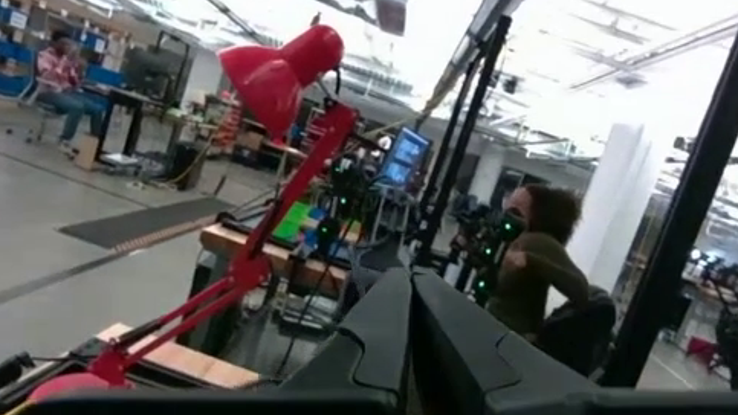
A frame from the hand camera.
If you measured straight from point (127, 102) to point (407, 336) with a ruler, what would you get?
5.94 m
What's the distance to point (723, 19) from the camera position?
3.41 m
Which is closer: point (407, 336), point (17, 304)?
point (407, 336)
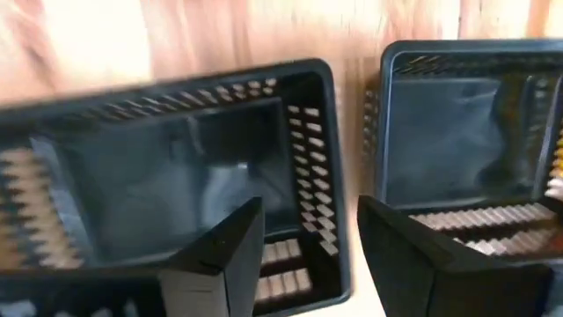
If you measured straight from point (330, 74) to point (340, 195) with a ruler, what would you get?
0.05 m
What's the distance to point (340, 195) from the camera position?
0.12 m
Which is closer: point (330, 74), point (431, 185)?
point (330, 74)
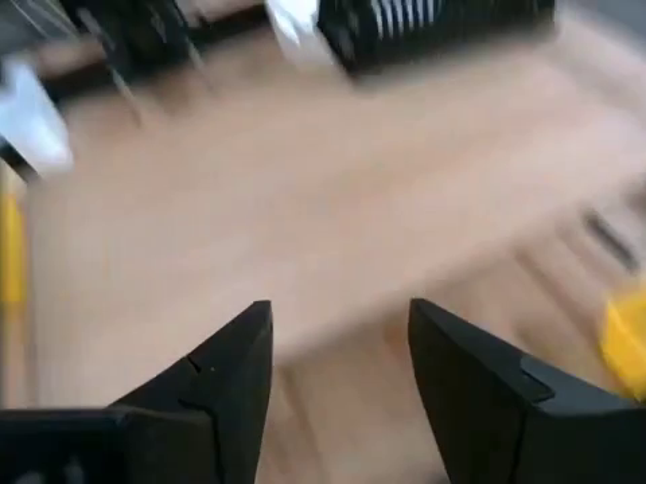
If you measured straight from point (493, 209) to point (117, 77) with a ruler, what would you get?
0.56 m
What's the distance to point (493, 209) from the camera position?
0.23 m
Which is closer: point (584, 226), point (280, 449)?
point (280, 449)
